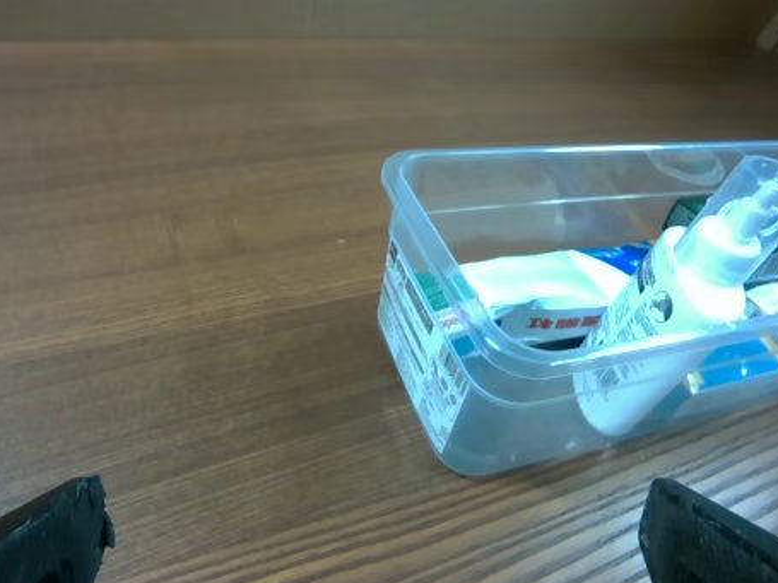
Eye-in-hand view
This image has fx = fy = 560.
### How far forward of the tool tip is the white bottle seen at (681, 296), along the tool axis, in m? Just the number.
0.134

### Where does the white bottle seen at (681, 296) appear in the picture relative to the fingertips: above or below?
above

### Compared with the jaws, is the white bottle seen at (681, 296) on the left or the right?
right

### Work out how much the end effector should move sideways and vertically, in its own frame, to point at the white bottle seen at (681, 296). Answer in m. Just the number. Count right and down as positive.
[0.124, 0.022]

